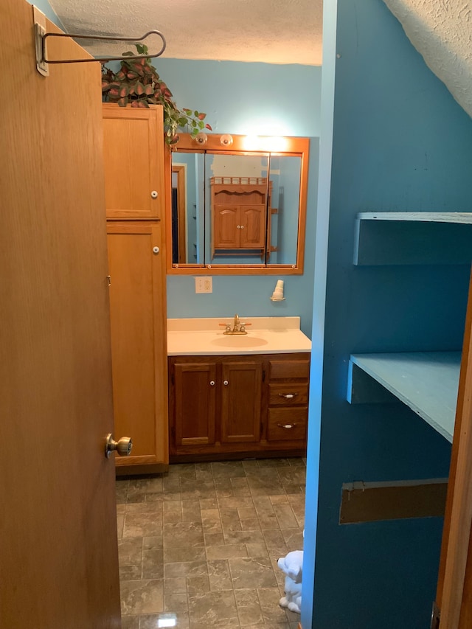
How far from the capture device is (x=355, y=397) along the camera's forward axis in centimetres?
150

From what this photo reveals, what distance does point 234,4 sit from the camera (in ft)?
7.05

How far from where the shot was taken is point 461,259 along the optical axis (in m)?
1.46

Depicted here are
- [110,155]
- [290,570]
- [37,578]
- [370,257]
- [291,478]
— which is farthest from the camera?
[291,478]

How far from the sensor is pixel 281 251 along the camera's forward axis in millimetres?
3326

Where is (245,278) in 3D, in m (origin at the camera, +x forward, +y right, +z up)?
(3.32, 0.06, 0.25)

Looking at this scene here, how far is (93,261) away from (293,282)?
2319 millimetres

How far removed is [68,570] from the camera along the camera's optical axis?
1.01 m

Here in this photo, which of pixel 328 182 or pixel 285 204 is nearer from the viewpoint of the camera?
pixel 328 182

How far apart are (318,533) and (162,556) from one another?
1.02m

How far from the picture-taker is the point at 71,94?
1016 millimetres

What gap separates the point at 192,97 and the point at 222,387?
182 centimetres

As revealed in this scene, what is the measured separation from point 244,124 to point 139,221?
1.06 m

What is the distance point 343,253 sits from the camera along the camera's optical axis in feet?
4.77

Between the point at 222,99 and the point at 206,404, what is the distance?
75.8 inches

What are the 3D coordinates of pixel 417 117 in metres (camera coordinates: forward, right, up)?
(1.43, 0.54, 0.58)

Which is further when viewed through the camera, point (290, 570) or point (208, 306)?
point (208, 306)

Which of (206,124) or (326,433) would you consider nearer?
(326,433)

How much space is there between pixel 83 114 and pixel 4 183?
466 millimetres

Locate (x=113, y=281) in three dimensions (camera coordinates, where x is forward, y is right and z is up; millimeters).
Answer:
(2598, -661, 179)

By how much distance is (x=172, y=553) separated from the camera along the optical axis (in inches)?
91.7

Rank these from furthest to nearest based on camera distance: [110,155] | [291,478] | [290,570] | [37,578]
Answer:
[291,478] > [110,155] > [290,570] > [37,578]

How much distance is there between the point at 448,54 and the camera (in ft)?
4.16
